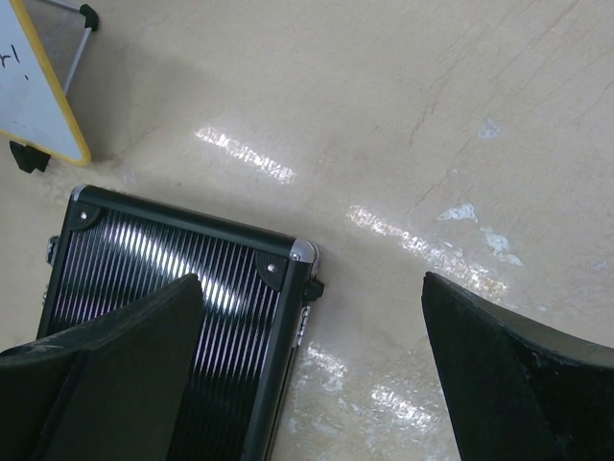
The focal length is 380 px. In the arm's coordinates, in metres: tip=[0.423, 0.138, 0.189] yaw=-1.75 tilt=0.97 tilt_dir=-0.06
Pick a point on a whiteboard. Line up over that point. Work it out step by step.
Whiteboard: pixel (36, 117)
Spot straight below the gripper: (348, 275)
Offset right in the picture ≈ -0.257 m
Offset up in the picture ≈ 0.132 m
Picture right, in the arm's axes = (cos(yaw), sin(yaw)) = (cos(-1.75), sin(-1.75)) = (-0.178, -0.984)
Picture up, in the arm's axes = (-sin(yaw), cos(yaw)) = (0.984, -0.178)
Move = offset right · picture right + offset up · picture up = -0.257 · (-0.178, -0.984) + 0.132 · (0.984, -0.178) = (0.176, 0.229) m
New position = tip + move = (0.423, 0.138) + (0.176, 0.229) = (0.599, 0.367) m
Length of the move = √(0.176² + 0.229²) = 0.289 m
Lined up before the move (within 0.02 m)? 0.289 ≥ 0.02, so no
